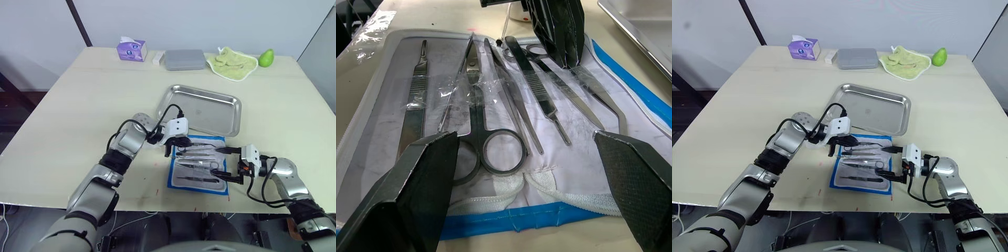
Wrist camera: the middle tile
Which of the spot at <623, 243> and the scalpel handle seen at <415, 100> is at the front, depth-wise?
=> The nearer one is the spot at <623, 243>.
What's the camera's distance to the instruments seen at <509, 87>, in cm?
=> Estimated at 13.3 centimetres.
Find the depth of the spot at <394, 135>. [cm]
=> I'd estimate 10.5 centimetres.
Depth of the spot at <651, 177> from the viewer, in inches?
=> Approximately 2.5 inches.
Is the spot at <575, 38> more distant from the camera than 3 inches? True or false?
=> true
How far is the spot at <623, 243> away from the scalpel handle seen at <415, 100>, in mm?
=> Approximately 123 millimetres.
